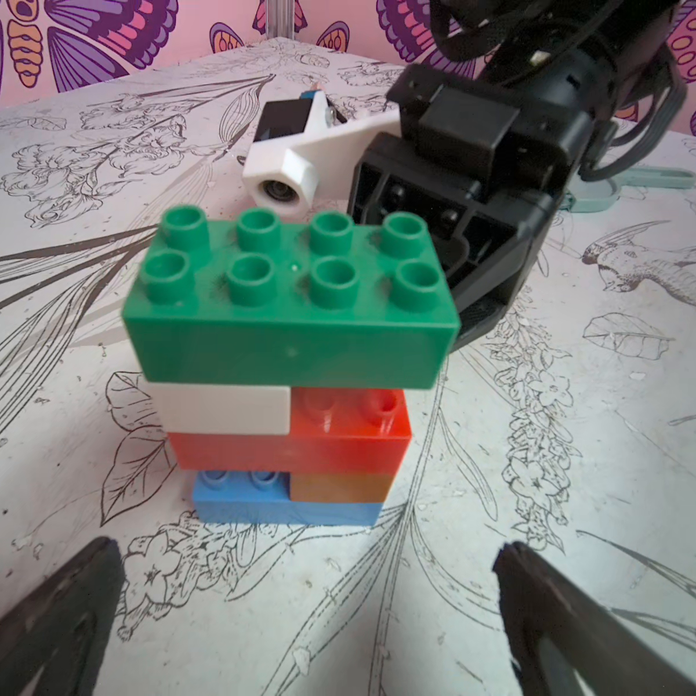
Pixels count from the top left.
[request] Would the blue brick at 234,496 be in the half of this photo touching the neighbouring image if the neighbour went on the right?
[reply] no
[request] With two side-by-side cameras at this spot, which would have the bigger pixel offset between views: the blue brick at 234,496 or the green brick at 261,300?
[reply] the green brick
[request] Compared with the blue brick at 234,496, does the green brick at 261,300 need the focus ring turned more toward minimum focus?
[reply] yes
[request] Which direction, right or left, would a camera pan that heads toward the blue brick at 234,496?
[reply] left
